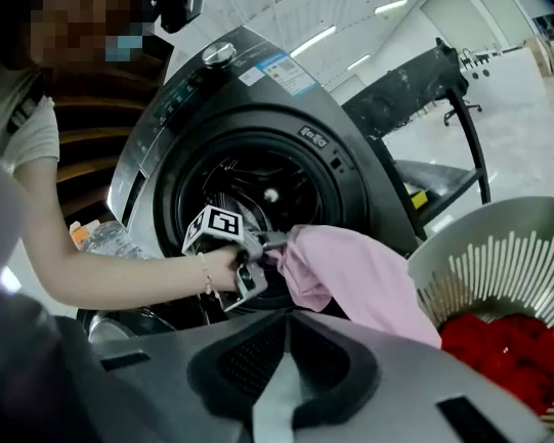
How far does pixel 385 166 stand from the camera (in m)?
0.41

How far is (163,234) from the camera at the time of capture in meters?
0.33

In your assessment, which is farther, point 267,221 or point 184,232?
point 267,221

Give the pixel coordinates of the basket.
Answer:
[514, 258]

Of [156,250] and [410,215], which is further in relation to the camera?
[410,215]

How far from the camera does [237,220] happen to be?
26.6 cm

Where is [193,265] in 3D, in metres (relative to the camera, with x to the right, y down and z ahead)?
(-0.115, 0.058, 0.193)

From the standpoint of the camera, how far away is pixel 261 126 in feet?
0.88

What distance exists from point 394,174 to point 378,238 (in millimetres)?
256

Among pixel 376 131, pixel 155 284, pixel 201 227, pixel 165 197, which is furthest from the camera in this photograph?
pixel 376 131

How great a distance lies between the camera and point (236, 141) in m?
0.28

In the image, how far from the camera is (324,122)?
254 millimetres

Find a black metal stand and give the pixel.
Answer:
(454,83)

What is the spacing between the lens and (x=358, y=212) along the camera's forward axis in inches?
12.03

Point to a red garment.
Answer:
(504, 345)

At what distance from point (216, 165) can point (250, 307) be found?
0.36 meters

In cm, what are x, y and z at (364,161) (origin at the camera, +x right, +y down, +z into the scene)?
(17.2, -12.5, 27.5)

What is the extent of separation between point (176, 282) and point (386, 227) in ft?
1.37

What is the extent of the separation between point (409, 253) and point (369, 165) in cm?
27.4

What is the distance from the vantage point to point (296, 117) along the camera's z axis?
25.7cm
